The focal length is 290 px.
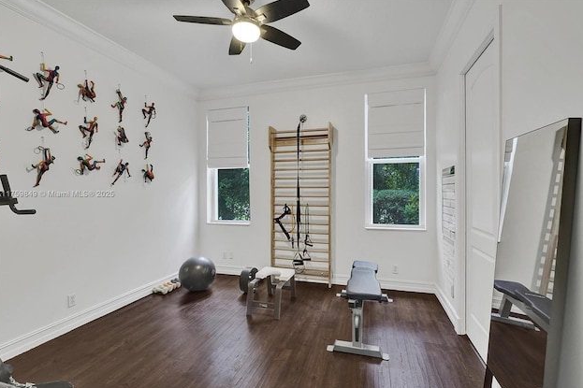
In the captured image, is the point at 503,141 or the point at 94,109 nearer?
the point at 503,141

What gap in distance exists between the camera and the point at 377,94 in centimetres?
393

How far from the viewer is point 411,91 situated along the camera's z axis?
12.5 ft

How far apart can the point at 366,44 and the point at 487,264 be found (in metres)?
2.55

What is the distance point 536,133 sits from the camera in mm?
1352

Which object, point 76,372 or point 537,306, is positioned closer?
point 537,306

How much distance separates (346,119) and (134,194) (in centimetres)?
298

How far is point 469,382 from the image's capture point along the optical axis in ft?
6.46

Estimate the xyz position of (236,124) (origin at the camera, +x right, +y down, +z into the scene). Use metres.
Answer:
(-0.89, -1.11, 4.58)

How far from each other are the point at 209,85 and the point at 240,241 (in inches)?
98.7

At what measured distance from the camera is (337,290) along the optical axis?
12.7ft

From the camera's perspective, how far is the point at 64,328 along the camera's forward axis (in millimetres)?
2710

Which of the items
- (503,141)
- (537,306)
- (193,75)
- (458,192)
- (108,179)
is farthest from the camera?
(193,75)

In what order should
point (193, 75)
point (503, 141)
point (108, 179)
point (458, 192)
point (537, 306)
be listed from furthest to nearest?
point (193, 75), point (108, 179), point (458, 192), point (503, 141), point (537, 306)

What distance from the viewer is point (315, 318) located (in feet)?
9.83

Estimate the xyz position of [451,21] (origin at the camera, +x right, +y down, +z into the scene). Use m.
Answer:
(1.50, -1.62, 2.66)

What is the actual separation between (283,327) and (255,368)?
0.69 m

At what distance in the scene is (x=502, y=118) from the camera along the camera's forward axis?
1828 millimetres

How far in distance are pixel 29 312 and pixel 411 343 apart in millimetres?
3304

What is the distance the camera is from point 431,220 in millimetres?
3731

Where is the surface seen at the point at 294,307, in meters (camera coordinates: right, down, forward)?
(0.03, 1.31, 3.30)

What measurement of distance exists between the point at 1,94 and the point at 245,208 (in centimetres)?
300
